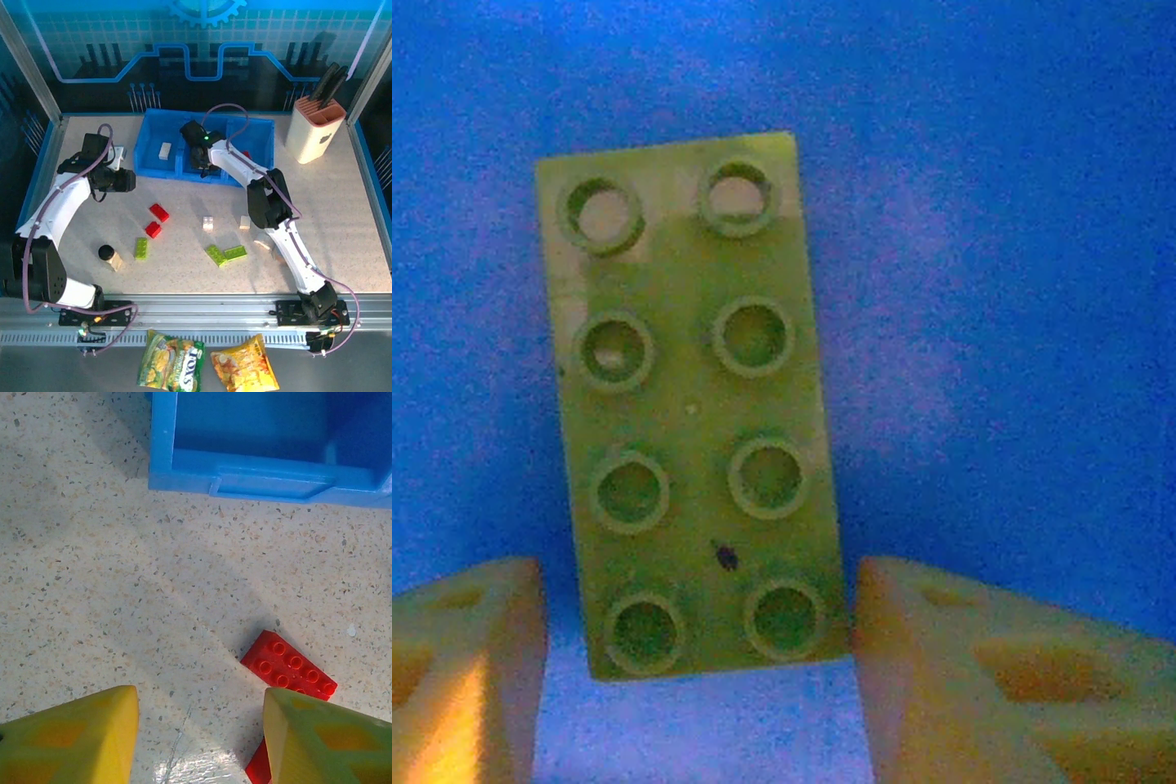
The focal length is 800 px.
fingertip distance (the green brick seen at (686, 410)): 2.4 centimetres
